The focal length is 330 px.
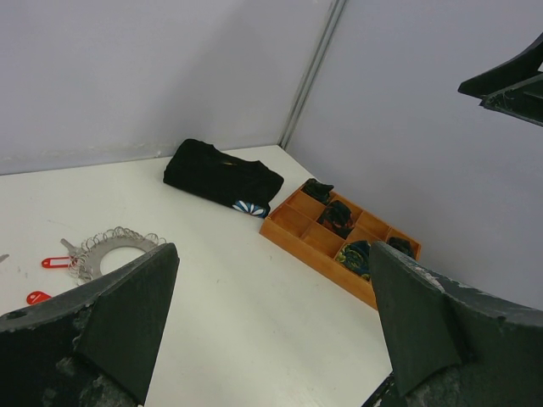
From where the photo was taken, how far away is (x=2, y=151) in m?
0.622

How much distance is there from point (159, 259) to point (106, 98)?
0.688 m

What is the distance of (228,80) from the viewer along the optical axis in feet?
2.821

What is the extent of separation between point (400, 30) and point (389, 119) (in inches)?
8.68

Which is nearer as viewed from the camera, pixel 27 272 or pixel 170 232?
pixel 27 272

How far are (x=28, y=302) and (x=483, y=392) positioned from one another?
1.871 feet

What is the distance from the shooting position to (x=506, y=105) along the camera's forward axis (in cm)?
34.1

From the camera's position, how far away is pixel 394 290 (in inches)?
4.51

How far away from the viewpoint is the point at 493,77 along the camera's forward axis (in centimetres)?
41.1

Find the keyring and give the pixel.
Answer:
(114, 252)

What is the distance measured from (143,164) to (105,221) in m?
0.218

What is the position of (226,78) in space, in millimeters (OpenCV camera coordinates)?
(-129, -322, 854)

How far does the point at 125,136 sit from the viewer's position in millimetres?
772

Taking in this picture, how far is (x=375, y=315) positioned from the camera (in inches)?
26.83

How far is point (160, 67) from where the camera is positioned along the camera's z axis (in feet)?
2.366

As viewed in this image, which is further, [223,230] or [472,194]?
[472,194]

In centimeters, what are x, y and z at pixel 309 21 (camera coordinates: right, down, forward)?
(9.0, -50.1, 90.8)

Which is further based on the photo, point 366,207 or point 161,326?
point 366,207
